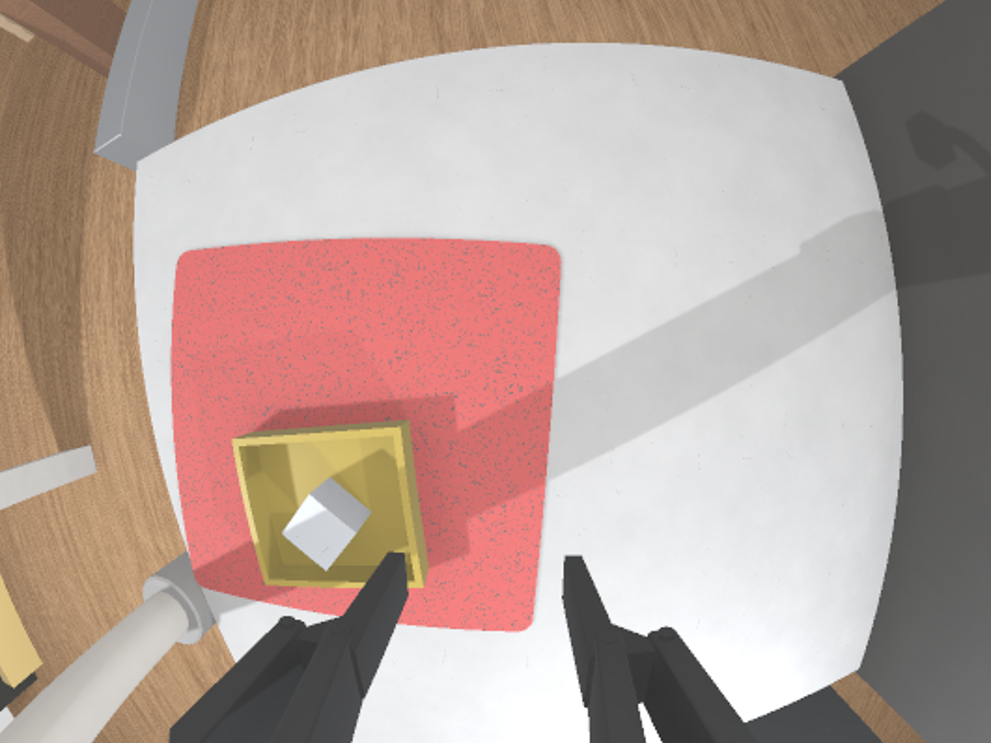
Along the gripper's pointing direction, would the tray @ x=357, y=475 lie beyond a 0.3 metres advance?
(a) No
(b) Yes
a

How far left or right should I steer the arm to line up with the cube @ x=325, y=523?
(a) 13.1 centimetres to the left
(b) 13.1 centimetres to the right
a

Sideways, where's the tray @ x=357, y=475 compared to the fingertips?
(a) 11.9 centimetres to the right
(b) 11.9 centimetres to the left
b

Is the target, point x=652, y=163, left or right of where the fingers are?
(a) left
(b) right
b

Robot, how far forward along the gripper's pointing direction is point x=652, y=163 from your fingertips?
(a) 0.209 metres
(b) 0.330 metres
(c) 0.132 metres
a

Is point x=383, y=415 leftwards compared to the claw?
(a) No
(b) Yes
b

